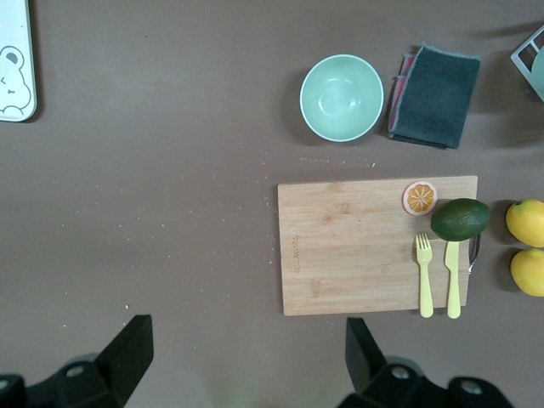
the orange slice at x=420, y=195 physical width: 2.2 inches
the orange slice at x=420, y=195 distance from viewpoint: 20.9 inches
